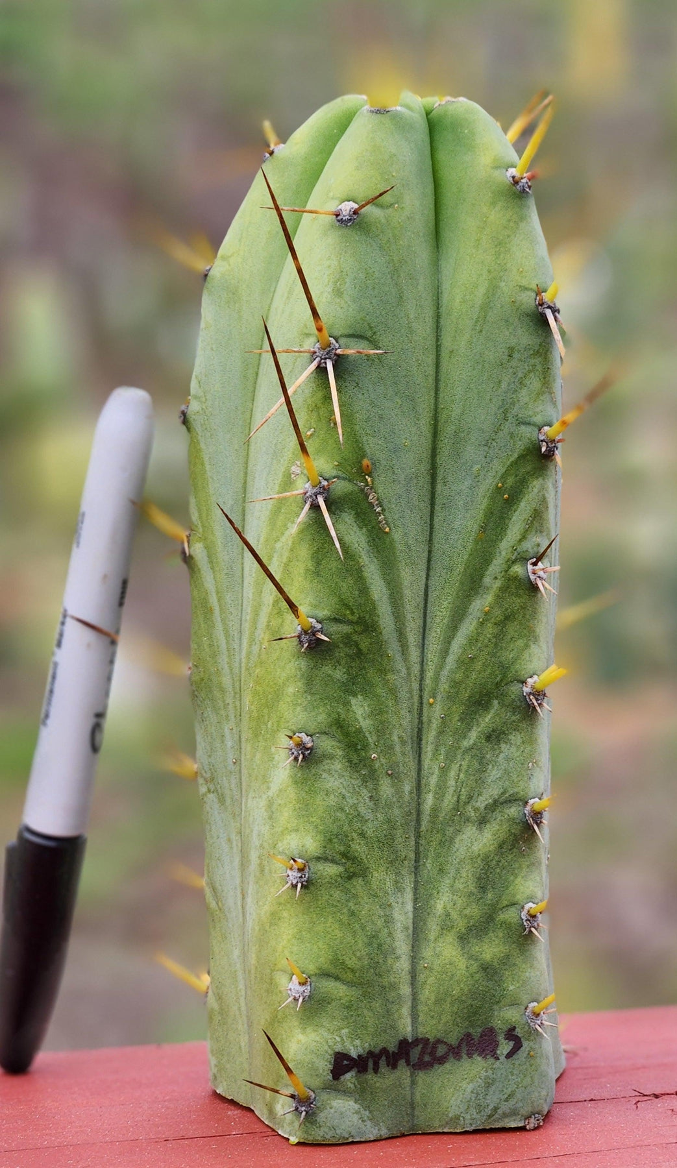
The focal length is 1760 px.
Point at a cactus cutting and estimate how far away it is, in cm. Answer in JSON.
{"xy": [381, 626], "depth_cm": 31.3}
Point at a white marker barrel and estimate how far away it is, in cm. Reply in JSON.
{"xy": [97, 608], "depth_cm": 36.2}
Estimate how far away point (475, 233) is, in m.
0.32
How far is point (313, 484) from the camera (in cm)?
30.6
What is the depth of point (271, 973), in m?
0.32
